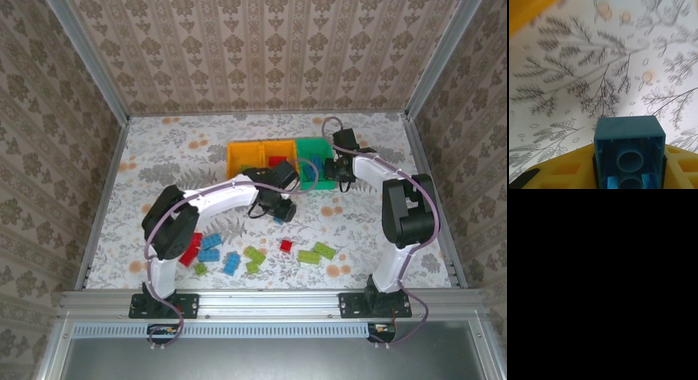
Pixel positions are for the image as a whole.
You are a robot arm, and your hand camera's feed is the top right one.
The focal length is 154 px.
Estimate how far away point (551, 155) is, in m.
0.136
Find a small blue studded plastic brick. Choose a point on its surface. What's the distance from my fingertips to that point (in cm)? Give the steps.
Where the fingertips would meet: pixel (629, 150), depth ≈ 9.4 cm
Small blue studded plastic brick: pixel (629, 143), depth ≈ 7.6 cm
Forward = object depth - fingertip depth = 7.6 - 9.4 = -1.8 cm
Right of the fingertips ≈ 0.0 cm
Down from the fingertips ≈ -1.0 cm
Total distance = √(forward² + right² + down²) = √((-1.8)² + 0.0² + (-1.0)²) = 2.1 cm
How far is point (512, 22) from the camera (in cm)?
11.5
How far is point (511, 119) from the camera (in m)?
0.125
